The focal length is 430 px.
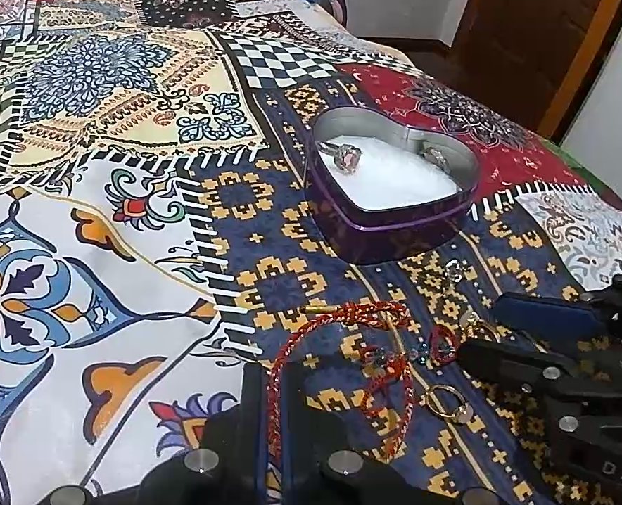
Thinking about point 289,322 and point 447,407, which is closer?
point 447,407

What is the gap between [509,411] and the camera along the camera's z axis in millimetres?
164

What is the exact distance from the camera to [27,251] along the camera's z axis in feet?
0.509

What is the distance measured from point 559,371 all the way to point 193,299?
15.7cm

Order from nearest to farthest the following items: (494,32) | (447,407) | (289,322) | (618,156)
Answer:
1. (447,407)
2. (289,322)
3. (618,156)
4. (494,32)

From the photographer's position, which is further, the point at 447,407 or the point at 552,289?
the point at 552,289

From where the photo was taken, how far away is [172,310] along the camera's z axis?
7.08 inches

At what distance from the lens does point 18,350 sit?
122 millimetres

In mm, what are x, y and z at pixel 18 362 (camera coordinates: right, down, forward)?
(-97, 37, 117)

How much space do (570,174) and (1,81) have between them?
21.42 inches

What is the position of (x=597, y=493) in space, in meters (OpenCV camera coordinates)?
(0.126, 0.101, 0.134)

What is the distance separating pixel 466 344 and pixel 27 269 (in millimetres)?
188

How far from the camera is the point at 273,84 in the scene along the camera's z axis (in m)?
0.328

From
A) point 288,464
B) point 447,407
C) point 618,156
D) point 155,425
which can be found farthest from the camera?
point 618,156

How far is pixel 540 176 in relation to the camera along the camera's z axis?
0.288 metres

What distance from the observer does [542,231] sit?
23.9 cm

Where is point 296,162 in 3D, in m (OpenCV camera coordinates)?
(-0.009, -0.057, 0.269)

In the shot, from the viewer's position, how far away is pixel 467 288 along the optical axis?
214mm

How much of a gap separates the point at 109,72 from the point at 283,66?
14.7 cm

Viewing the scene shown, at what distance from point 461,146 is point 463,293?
0.302 feet

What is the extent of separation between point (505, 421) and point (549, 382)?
32 millimetres

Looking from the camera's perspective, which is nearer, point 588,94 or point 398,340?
point 398,340

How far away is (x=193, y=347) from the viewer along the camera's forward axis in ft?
0.523
